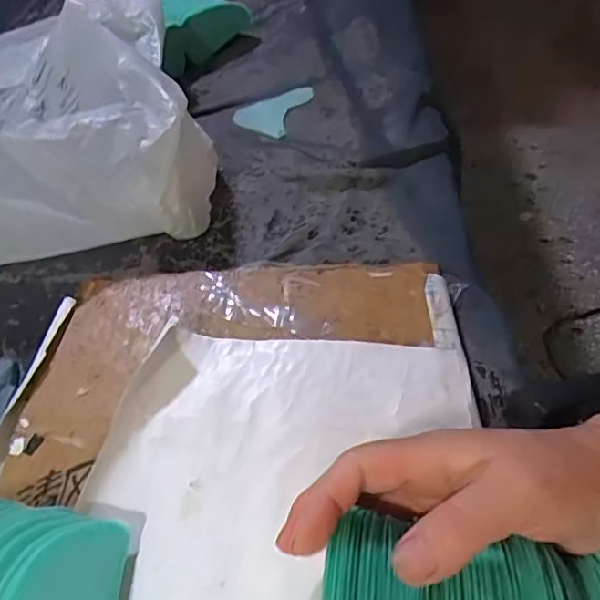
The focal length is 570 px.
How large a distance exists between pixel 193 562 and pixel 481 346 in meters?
0.235

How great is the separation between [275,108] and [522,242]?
3.229ft

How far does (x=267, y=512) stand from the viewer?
324 mm

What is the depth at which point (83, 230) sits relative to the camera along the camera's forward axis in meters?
0.448

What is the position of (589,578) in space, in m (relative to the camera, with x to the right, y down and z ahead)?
(0.132, 0.127, 0.260)

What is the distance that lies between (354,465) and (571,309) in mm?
1223

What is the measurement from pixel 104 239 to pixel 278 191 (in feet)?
0.563

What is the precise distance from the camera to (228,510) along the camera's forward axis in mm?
327

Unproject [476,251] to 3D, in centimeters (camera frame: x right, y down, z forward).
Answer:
(43.3, -12.0, 139.7)

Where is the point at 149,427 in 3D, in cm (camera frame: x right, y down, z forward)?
(-9.6, 8.1, 36.2)

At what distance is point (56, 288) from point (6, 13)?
0.797 meters

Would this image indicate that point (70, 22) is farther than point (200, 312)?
Yes

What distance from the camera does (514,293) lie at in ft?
4.464

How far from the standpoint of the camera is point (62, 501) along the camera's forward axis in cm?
33.7

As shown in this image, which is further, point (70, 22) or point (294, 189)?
point (70, 22)

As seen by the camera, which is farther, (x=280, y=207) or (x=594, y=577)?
(x=280, y=207)

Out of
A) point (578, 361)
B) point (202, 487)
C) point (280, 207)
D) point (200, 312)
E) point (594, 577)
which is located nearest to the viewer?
point (594, 577)

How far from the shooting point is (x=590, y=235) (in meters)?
1.443

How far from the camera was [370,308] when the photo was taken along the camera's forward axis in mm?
416

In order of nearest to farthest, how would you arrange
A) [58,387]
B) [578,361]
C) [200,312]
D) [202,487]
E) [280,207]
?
[202,487]
[58,387]
[200,312]
[280,207]
[578,361]

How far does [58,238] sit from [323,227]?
8.58 inches

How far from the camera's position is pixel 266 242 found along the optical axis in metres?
0.497

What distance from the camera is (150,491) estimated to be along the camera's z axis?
336mm
